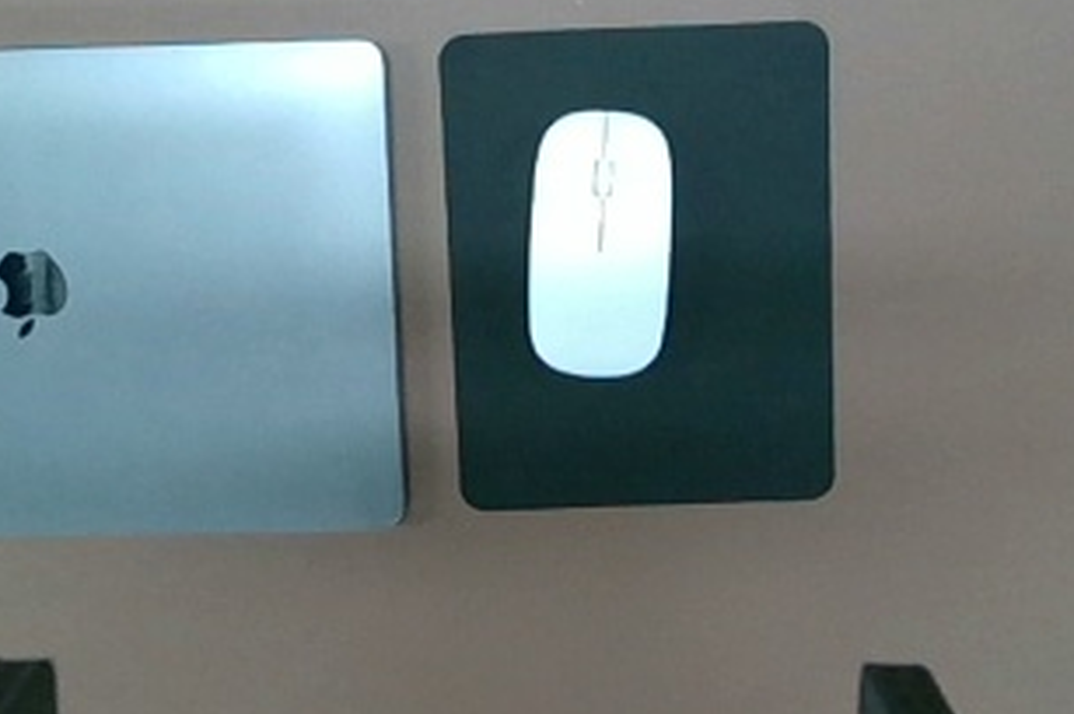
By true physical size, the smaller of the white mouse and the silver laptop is the white mouse.
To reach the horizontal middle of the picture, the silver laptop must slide right.
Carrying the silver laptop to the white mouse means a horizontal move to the right in the frame.
